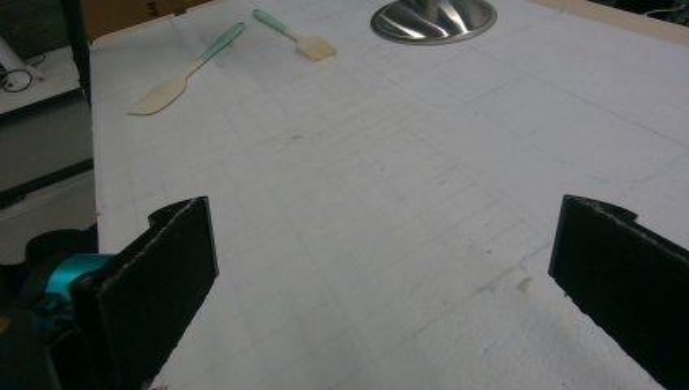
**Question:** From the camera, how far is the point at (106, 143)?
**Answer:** 33.0 cm.

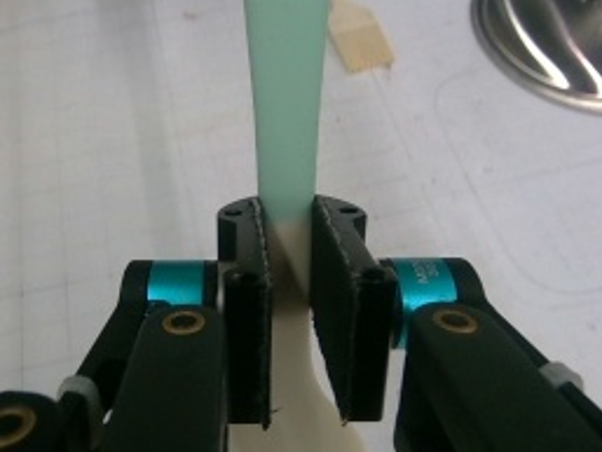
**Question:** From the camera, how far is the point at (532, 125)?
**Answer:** 30.9 cm.

